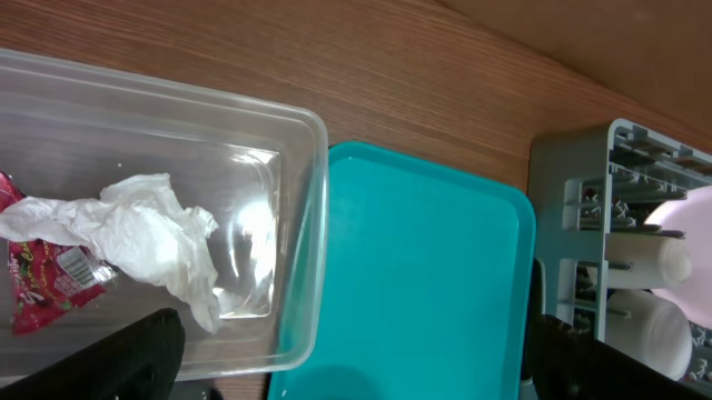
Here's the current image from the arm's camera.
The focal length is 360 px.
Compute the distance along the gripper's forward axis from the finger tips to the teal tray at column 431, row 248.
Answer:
Roughly 28.0 cm.
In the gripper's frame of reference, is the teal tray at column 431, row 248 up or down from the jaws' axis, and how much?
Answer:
Down: 16.0 cm.
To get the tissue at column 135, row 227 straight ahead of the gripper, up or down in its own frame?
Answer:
Down.
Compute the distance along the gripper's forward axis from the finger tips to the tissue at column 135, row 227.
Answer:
Roughly 15.2 cm.
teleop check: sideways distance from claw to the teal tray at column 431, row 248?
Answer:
Right: 8.5 cm.
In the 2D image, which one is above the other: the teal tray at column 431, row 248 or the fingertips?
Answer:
The teal tray at column 431, row 248.
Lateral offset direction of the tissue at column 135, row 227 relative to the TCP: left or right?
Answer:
Left.
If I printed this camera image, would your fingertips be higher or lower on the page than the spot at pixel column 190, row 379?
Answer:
Higher.
